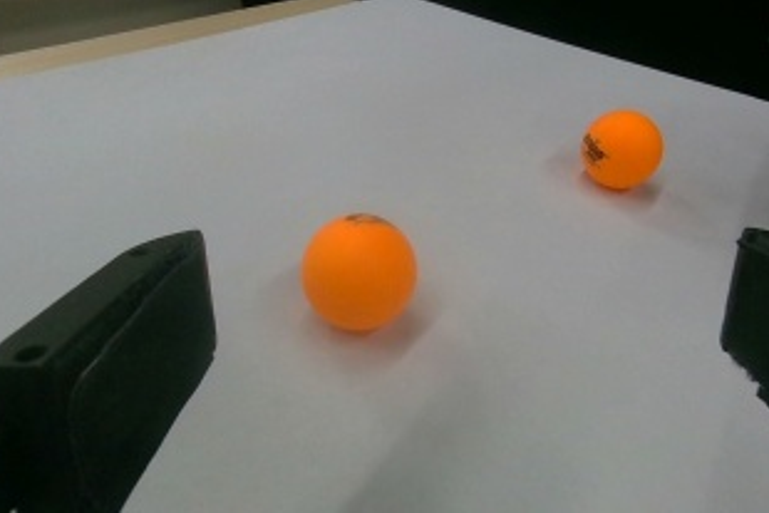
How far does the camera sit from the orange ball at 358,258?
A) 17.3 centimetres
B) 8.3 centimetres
A
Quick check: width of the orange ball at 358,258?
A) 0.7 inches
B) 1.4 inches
B
